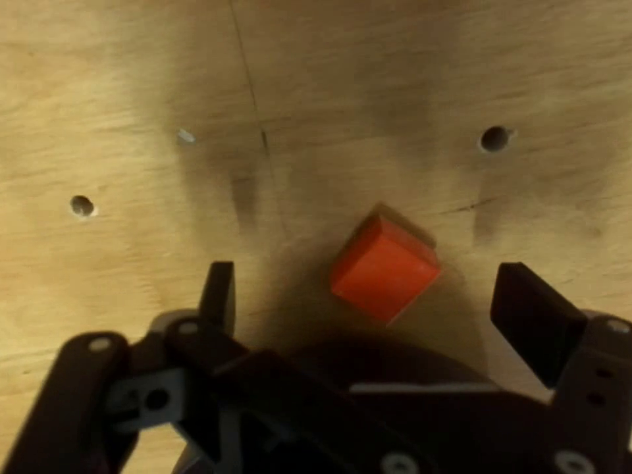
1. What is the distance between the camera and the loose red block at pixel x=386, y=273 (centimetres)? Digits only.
18.3
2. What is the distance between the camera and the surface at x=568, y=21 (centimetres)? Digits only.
15.5
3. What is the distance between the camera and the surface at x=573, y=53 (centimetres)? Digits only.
16.0
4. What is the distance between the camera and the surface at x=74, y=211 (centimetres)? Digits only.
19.2
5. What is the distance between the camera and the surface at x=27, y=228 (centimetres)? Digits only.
19.6
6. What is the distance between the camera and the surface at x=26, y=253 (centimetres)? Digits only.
20.2
